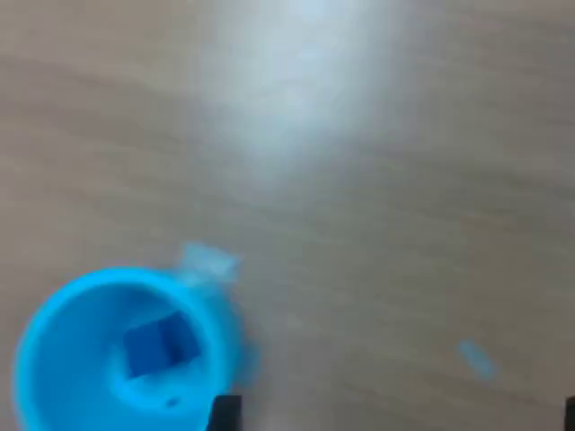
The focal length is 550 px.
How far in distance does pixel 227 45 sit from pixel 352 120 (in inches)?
3.27

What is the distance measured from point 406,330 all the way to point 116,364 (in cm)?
16.6

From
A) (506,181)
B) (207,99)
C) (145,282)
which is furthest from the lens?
(207,99)

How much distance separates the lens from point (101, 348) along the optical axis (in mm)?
307

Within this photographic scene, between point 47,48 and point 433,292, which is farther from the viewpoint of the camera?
point 47,48

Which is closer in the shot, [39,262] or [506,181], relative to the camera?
[506,181]

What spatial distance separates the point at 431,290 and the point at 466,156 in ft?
0.247

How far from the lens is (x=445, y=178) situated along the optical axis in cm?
30.0

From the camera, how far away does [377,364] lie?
0.308m

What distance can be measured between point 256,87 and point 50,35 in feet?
0.417

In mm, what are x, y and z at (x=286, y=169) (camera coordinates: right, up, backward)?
(0, 27, -311)

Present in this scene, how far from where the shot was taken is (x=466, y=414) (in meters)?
0.303

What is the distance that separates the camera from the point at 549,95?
0.957 ft

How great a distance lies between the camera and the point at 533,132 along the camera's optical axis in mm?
293

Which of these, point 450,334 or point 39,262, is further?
point 39,262

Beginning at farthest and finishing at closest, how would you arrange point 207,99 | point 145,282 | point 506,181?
point 207,99, point 506,181, point 145,282

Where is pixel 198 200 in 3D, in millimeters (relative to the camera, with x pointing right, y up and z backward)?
(-51, 10, -319)

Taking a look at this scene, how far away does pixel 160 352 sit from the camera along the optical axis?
28.5 centimetres

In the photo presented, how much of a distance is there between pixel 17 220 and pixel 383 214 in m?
0.217

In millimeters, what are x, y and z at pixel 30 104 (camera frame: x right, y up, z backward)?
(-152, 67, -330)

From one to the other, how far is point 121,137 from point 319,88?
0.119 m

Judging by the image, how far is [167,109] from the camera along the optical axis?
319 millimetres

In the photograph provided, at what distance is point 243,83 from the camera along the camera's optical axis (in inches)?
12.32
